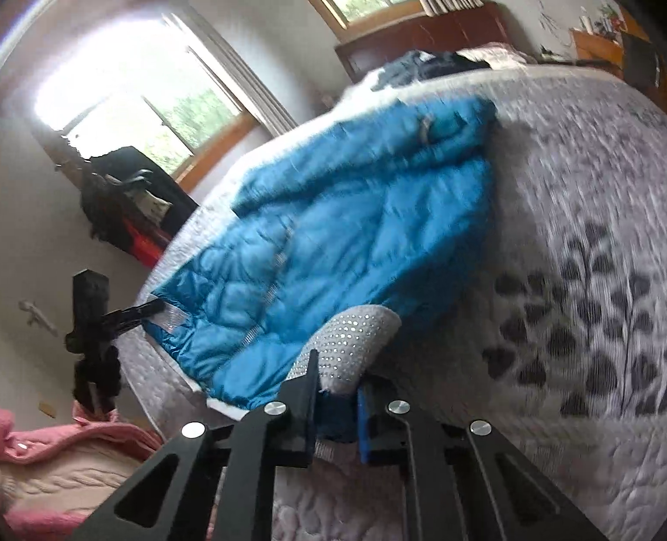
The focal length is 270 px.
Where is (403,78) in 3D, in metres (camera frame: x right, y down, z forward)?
(0.574, -1.612, 1.747)

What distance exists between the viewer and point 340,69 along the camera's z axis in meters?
2.35

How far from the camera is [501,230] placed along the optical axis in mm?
200

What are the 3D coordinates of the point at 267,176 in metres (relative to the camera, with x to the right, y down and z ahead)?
(-0.129, -0.186, 0.491)

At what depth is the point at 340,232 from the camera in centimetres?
27.7

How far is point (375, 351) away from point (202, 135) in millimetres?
2277

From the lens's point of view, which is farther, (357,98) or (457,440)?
(357,98)

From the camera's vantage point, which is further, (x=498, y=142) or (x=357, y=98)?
(x=357, y=98)

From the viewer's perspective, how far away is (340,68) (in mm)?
2339

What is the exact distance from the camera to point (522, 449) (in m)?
0.10

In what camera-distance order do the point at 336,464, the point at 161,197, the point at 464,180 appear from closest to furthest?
the point at 336,464
the point at 464,180
the point at 161,197

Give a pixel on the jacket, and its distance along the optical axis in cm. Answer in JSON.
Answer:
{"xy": [336, 235], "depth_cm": 27.8}

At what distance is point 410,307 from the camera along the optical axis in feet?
0.51

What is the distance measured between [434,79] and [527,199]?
2.305ft

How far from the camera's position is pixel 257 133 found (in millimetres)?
2061

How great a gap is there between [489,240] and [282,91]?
9.119 ft

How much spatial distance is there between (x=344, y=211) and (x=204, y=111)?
7.271 ft

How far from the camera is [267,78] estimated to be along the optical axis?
2062 mm
